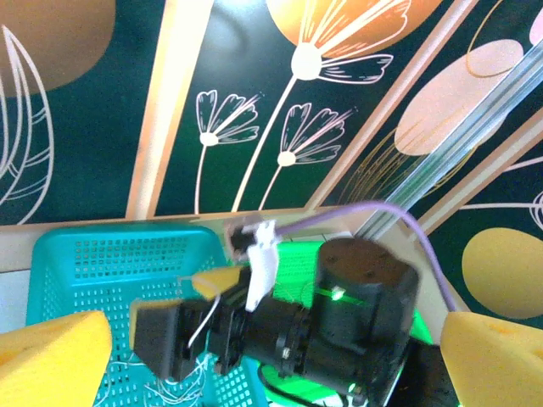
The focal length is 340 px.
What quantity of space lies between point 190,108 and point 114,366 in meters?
0.375

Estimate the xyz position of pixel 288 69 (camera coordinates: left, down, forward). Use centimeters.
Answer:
(-2.3, -16.8, 41.5)

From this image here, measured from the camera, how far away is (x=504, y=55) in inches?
21.98

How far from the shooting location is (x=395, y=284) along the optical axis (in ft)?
0.707

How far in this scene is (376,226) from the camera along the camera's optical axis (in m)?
0.879

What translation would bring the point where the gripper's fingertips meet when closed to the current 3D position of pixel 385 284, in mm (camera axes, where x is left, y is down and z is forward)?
(-73, 17, 122)

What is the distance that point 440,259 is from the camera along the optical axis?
2.503 ft

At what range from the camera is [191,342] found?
250 mm

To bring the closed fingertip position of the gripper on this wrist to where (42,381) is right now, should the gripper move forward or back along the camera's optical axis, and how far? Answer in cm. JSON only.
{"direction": "back", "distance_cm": 2.6}

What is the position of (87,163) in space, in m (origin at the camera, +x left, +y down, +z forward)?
(0.222, -0.052, 0.407)

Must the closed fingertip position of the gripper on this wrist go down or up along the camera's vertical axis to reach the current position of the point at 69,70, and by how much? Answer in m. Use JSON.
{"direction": "up", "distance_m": 0.163}

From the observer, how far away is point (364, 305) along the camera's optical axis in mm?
220

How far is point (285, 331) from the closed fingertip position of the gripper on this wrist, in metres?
0.190

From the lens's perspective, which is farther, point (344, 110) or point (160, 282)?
point (160, 282)

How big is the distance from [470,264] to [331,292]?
24.47 inches

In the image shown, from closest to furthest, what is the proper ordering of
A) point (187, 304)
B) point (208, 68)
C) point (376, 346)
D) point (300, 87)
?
1. point (376, 346)
2. point (187, 304)
3. point (208, 68)
4. point (300, 87)

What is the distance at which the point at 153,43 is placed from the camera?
12.91 inches

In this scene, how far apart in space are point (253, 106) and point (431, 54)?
0.280 meters

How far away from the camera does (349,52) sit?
42.9cm

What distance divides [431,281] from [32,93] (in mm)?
811

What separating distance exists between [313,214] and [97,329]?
2.200 feet

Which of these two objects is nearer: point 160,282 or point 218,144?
point 218,144

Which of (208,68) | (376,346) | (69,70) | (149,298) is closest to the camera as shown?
(376,346)

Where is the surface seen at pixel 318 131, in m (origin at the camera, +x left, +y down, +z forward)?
(-0.077, -0.116, 0.531)

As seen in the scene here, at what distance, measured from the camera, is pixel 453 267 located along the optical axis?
740 mm

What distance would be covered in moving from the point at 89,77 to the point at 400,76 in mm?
419

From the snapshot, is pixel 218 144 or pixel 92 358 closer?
pixel 92 358
